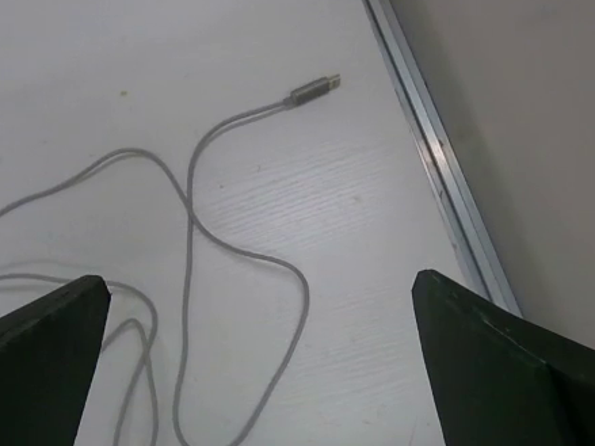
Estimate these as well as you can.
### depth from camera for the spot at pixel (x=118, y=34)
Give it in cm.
About 50 cm from the camera.

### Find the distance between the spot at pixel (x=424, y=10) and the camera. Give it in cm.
Roughly 50 cm from the viewpoint.

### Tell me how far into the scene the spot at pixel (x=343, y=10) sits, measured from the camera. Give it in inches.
The depth is 20 in.

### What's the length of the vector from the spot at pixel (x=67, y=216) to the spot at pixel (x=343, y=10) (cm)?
About 32 cm apart.

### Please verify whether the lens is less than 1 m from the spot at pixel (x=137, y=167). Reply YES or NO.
YES

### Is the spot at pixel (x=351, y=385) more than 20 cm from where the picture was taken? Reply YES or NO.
YES

